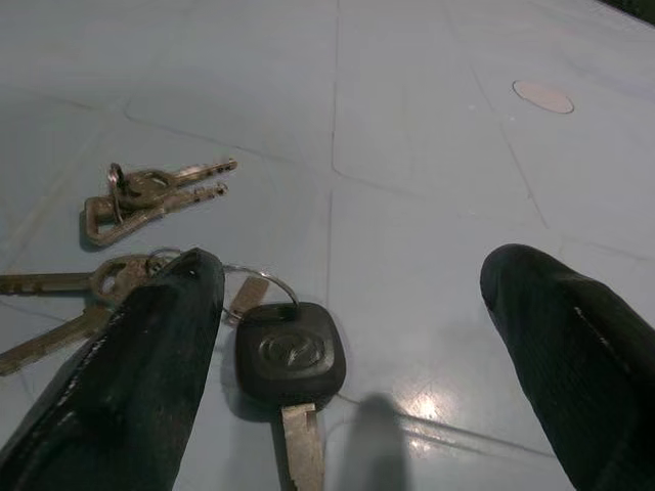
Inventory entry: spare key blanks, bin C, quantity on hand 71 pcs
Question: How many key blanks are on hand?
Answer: There are 71 pcs of spare key blanks on hand.

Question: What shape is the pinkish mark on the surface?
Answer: The pinkish mark is oval.

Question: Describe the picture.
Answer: Two dark gripper fingers reach over a pale, glossy surface where several metal keys lie, including one with a black head.

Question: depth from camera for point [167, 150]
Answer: Close to 0.181 m.

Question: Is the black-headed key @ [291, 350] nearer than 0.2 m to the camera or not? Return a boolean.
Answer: true

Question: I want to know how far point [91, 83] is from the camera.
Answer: Approximately 0.204 m.

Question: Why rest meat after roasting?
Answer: Resting lets the juices settle back through the meat so fewer run out when it is cut.

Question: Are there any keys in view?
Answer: Yes, several keys.

